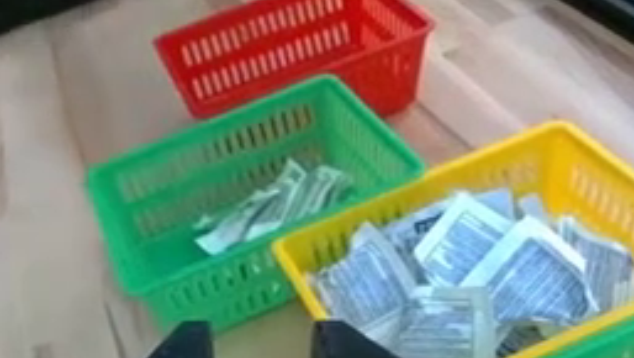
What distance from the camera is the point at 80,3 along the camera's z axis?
2.428ft

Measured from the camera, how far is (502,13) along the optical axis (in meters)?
0.593

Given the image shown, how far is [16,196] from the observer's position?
1.711 ft

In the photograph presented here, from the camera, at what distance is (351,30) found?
1.895 feet

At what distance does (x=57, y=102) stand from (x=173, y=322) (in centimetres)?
30.0

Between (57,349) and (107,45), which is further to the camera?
(107,45)

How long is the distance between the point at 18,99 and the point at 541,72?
1.285ft

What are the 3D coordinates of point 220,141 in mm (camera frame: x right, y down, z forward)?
(-56, -21, 455)

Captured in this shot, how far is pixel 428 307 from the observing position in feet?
1.091

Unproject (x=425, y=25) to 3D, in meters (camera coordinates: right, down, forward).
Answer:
(0.061, -0.089, 0.489)

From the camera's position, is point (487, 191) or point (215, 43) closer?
point (487, 191)

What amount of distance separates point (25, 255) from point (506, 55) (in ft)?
1.106

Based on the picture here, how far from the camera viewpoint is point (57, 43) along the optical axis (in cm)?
69.2

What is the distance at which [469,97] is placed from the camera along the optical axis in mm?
525

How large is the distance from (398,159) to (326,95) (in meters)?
0.079

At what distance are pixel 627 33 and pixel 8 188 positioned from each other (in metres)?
0.417

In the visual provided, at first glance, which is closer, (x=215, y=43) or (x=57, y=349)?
(x=57, y=349)

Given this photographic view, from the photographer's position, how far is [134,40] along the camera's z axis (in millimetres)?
667

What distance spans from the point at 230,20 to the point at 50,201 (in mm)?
172

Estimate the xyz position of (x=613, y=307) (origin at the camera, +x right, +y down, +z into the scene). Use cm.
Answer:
(12.1, 5.4, 34.8)

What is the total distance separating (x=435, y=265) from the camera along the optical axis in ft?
1.122
